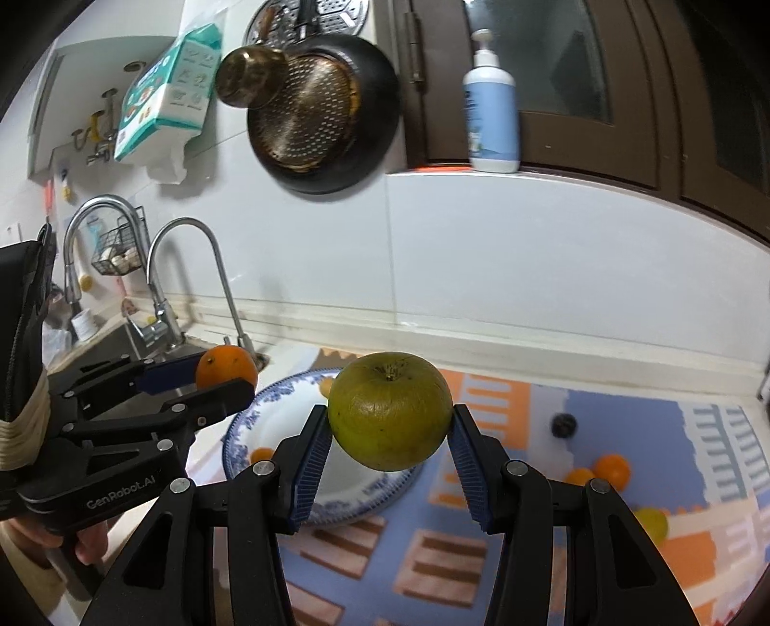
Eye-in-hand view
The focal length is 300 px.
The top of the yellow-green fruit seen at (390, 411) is 18 centimeters above the countertop.
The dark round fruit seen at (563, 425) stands 2 centimeters high.
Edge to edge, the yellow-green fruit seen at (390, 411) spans 5 centimeters.
